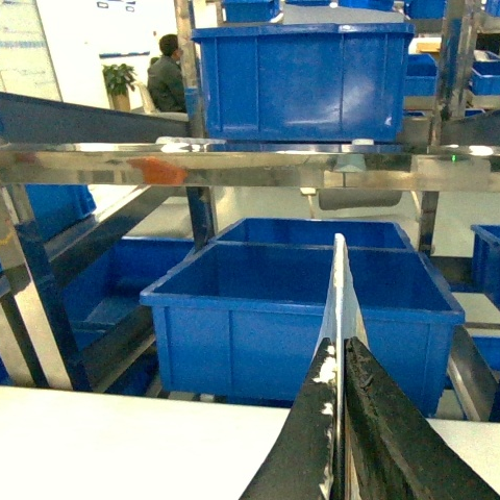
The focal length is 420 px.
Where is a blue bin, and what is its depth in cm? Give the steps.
Pixel: (294, 82)
Edge pixels: (203, 82), (402, 82)
Size in the image = 402 - 203 = 199 px
True size: about 31.6 cm
Depth = focal length * true size / size in the image = 420 * 31.6 / 199 = 66.7 cm
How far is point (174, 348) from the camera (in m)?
0.641
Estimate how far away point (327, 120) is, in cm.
67.9
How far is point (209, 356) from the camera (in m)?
0.637
